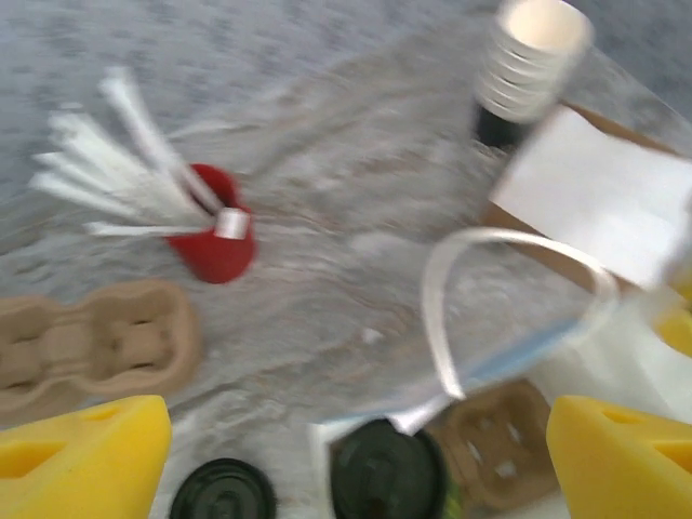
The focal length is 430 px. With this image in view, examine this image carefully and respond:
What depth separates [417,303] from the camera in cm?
51.0

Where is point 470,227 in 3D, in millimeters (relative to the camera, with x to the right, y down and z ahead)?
(156, -43, 554)

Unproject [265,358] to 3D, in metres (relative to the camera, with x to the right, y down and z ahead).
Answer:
(-0.097, 0.111, 0.481)

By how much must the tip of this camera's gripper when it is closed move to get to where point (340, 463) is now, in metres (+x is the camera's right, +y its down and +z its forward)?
(-0.010, 0.116, 0.221)

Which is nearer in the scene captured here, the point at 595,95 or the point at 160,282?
the point at 160,282

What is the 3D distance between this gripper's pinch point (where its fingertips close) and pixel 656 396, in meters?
0.29

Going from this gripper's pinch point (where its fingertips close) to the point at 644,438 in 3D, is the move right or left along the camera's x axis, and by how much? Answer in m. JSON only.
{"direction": "right", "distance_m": 0.047}

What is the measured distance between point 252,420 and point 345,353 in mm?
123

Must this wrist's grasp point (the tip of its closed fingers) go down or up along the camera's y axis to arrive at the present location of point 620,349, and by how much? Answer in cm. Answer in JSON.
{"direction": "down", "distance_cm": 3.1}

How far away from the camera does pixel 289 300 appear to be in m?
0.51

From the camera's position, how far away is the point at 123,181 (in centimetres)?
40.7

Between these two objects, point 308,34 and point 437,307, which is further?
point 308,34

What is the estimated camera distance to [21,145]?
1.793 feet

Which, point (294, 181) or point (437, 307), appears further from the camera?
point (294, 181)

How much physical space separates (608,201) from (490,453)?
1.112 ft

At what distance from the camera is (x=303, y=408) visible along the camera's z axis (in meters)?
0.46

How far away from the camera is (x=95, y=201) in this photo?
38.1 centimetres

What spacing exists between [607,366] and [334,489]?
231mm

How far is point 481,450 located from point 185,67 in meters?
0.60

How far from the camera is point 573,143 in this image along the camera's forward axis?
1.842 ft

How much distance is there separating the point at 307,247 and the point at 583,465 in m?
0.48

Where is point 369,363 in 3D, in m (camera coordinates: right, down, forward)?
(0.020, 0.117, 0.478)

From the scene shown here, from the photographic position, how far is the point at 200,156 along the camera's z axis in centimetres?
60.8

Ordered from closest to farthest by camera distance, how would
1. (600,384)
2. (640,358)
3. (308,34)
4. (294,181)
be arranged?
1. (640,358)
2. (600,384)
3. (294,181)
4. (308,34)

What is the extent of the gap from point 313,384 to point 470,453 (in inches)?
6.95

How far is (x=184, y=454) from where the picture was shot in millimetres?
438

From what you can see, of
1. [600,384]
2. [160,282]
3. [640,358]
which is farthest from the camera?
[160,282]
